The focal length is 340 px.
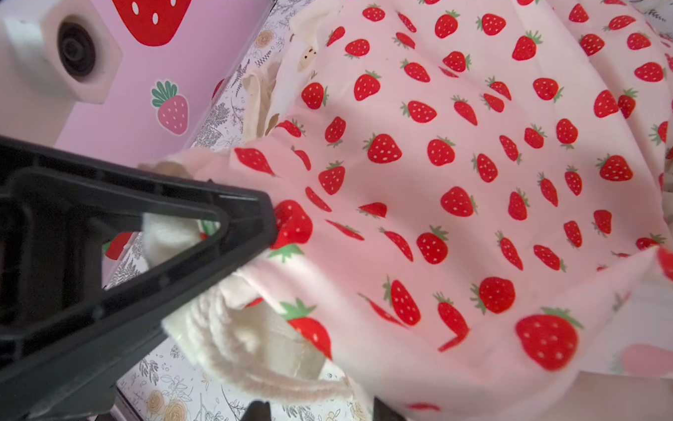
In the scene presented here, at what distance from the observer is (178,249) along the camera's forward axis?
4.06 inches

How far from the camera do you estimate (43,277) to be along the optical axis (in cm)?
8.8

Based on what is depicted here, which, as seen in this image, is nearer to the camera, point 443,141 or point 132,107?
point 443,141

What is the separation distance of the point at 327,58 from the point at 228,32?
0.53 meters

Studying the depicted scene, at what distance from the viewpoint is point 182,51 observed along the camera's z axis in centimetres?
60.7

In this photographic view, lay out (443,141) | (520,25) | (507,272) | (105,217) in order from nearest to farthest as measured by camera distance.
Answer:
1. (105,217)
2. (507,272)
3. (443,141)
4. (520,25)

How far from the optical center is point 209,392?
403mm

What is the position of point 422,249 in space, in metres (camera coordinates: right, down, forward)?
(0.039, 0.017, 0.157)

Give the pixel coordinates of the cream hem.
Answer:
[276, 383]

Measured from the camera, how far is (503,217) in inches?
7.71

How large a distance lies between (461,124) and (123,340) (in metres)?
0.20

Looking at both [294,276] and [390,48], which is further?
[390,48]

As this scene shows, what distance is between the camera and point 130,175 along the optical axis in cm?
9.7

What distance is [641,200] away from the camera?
245mm

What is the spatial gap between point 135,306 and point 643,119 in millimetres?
338

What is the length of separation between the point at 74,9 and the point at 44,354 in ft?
0.40

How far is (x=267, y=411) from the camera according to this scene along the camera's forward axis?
0.09m

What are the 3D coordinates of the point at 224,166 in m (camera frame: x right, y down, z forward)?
(-0.039, -0.014, 0.116)
